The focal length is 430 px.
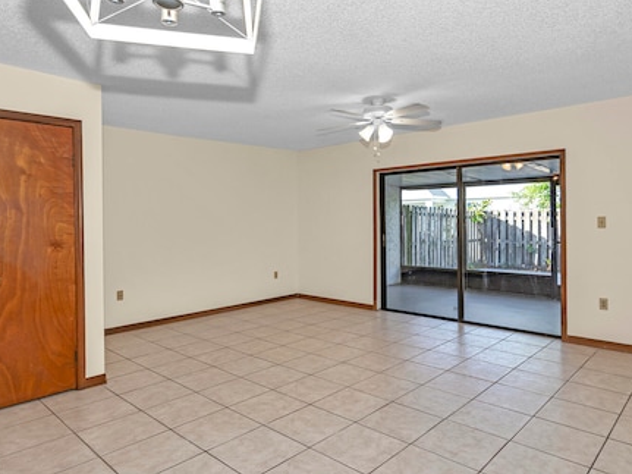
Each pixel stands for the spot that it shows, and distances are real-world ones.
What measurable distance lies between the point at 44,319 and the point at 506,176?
4970mm

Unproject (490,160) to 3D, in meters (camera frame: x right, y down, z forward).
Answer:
(2.04, -0.88, 4.95)

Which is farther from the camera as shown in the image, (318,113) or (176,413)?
(318,113)

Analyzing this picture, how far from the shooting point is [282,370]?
3.79m

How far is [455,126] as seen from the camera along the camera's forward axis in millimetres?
5259

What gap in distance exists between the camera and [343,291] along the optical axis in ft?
21.7

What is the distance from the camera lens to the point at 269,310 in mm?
6374

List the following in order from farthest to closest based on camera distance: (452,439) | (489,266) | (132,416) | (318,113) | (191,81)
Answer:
(489,266) > (318,113) > (191,81) > (132,416) > (452,439)

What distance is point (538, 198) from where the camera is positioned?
195 inches

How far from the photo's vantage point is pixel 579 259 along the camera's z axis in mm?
4312

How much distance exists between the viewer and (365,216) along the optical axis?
20.6 ft

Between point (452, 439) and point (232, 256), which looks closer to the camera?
point (452, 439)

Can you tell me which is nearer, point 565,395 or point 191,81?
point 565,395

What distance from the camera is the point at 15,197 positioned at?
3.21 meters

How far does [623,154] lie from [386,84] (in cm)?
243

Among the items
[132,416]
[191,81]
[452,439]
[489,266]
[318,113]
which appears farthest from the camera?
[489,266]

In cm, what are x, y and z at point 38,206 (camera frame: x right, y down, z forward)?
(-205, -22, 331)

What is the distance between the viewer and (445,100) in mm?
4143

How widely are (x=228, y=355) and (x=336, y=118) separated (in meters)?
2.84

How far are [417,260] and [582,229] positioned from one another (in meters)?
2.41

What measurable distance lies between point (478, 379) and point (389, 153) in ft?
11.2

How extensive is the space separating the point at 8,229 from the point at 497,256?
5113mm

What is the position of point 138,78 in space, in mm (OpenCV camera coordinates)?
(-1431, -1281, 3605)
